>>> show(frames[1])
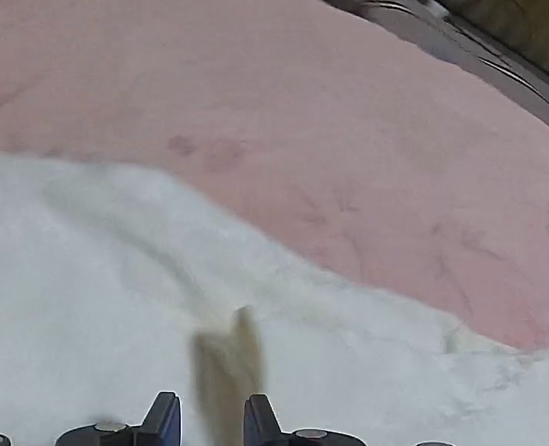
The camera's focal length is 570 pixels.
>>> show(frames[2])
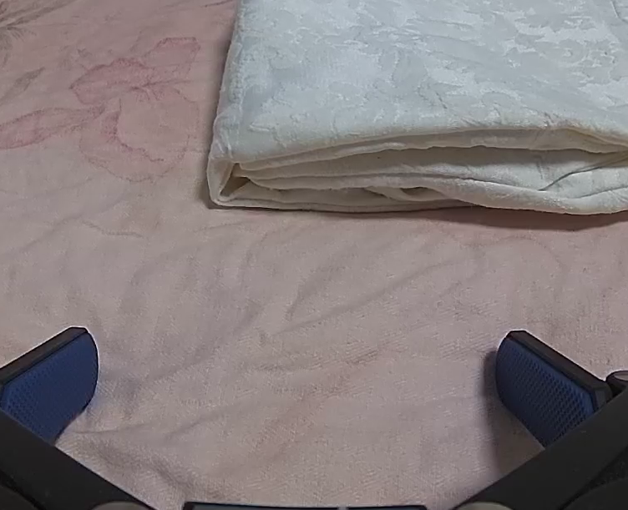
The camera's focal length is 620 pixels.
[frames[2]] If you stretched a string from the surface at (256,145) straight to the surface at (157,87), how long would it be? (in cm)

Close to 9.0 centimeters.

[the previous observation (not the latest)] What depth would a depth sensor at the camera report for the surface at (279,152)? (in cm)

Depth: 37.0 centimeters.

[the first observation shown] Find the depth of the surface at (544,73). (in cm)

Close to 158.5 centimeters.

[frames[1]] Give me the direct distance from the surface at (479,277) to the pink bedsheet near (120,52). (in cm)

~28.8 centimeters

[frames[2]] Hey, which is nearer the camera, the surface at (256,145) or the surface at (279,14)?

The surface at (256,145).

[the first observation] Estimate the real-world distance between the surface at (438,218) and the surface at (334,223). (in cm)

About 11.0 centimeters, straight-line.

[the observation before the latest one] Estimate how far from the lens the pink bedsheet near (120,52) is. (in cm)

Around 35.3 centimeters.

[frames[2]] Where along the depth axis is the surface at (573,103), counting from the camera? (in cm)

Around 17.6 centimeters.

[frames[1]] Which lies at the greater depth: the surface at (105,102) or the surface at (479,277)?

The surface at (479,277) is farther.

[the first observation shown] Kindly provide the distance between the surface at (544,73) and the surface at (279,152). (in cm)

Around 153.7 centimeters.

